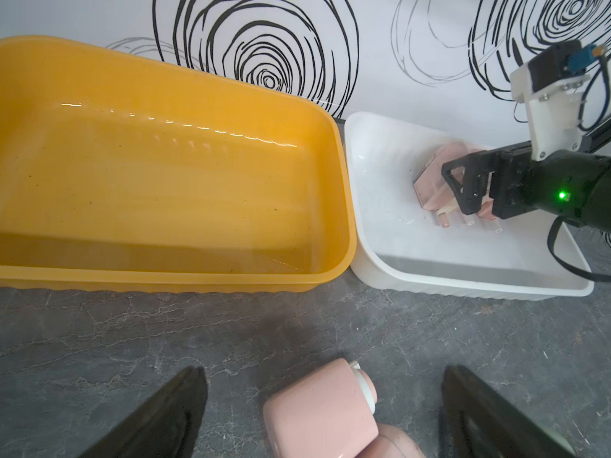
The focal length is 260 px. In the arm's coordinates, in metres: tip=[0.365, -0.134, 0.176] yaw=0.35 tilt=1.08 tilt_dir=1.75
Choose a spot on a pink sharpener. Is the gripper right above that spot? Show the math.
Pink sharpener: pixel (319, 408)
Where the gripper would land: (277, 392)
Error right in the picture ~ 0.028 m
Error up in the picture ~ -0.008 m
Picture right, in the arm's axes = (cos(yaw), sin(yaw)) = (cos(0.35), sin(0.35)) = (0.939, 0.343)
Picture up, in the arm's axes = (-sin(yaw), cos(yaw)) = (-0.343, 0.939)
Move = error right * picture right + error up * picture up = 0.028 * (0.939, 0.343) + (-0.008) * (-0.343, 0.939) = (0.029, 0.002) m
Goal = tip + move = (0.365, -0.134) + (0.029, 0.002) = (0.394, -0.132) m
Distance to move = sqrt(0.029**2 + 0.002**2) = 0.029 m
Lined up (within 0.02 m)? 0.029 >= 0.02, so no
